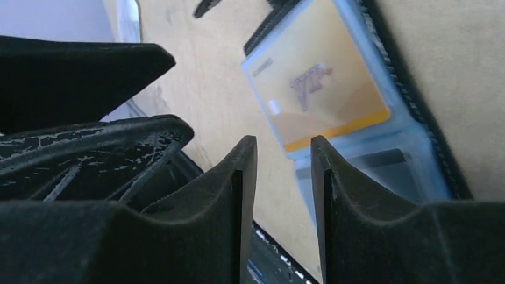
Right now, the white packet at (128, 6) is 36.3 cm from the gripper tips.
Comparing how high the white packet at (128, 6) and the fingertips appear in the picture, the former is higher.
